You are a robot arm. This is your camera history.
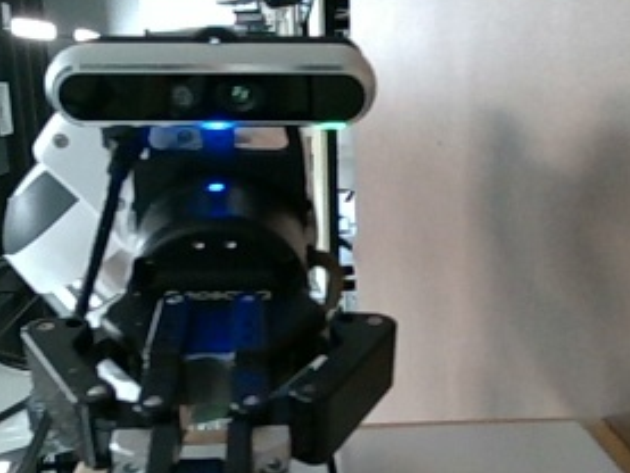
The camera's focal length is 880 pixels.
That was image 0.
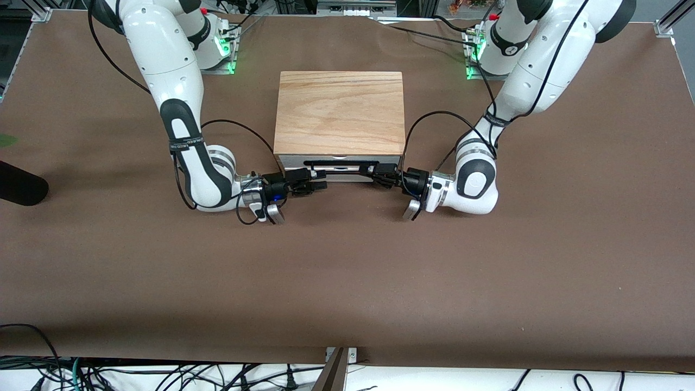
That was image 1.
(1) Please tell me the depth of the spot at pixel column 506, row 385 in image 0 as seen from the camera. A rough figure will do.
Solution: Approx. 502 mm.
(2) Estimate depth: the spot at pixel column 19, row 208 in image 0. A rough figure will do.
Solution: Approx. 450 mm.
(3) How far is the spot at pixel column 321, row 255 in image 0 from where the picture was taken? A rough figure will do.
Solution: Approx. 365 mm.
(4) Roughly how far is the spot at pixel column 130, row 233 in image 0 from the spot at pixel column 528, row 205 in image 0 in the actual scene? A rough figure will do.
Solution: Approx. 211 mm.
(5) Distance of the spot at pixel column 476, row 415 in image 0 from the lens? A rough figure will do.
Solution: Approx. 581 mm.
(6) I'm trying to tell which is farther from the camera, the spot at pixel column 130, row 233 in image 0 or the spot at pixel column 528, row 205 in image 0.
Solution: The spot at pixel column 528, row 205 in image 0.
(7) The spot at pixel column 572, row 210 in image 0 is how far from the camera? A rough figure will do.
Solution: Approx. 393 mm.
